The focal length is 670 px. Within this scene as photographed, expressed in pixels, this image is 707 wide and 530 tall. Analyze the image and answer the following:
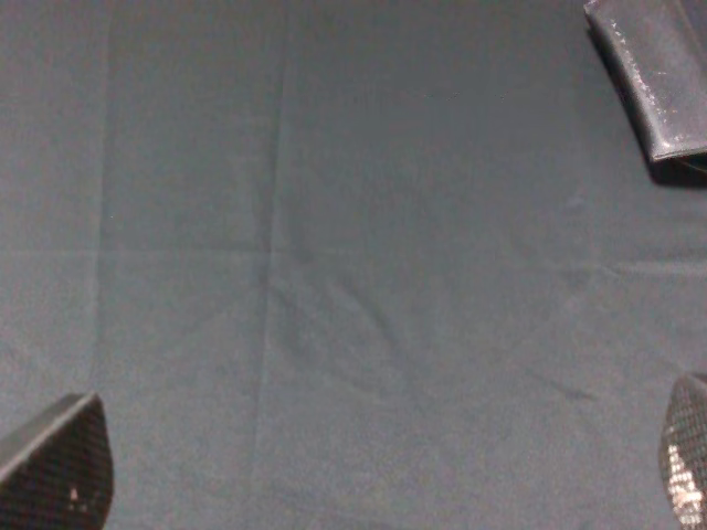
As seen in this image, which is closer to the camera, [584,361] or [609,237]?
[584,361]

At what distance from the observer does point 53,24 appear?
0.507m

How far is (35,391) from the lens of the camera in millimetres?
354

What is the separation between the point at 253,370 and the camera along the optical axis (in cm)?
36.8

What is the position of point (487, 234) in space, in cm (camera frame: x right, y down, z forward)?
(8.6, -1.7, 42.9)

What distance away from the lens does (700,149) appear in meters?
0.443

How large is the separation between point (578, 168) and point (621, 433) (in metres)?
0.187

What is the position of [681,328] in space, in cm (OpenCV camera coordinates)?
(19.4, 4.0, 40.2)

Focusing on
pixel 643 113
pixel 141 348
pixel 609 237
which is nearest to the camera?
pixel 141 348

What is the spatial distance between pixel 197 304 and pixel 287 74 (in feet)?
0.655

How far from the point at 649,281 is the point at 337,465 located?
225 mm

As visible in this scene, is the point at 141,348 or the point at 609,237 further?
the point at 609,237

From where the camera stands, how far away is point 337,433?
1.156 ft

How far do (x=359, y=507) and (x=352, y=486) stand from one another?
0.011m

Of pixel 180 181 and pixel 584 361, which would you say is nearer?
pixel 584 361

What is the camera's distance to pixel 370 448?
1.146ft

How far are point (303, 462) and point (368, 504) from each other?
39 millimetres

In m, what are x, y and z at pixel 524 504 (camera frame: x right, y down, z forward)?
(0.086, 0.122, 0.340)

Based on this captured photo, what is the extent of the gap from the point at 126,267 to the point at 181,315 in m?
0.047

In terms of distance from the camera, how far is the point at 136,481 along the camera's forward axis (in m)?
0.333

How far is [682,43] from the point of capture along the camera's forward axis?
0.501m

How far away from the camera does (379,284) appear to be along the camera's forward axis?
15.89 inches

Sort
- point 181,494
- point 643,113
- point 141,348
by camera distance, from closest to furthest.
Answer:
point 181,494, point 141,348, point 643,113
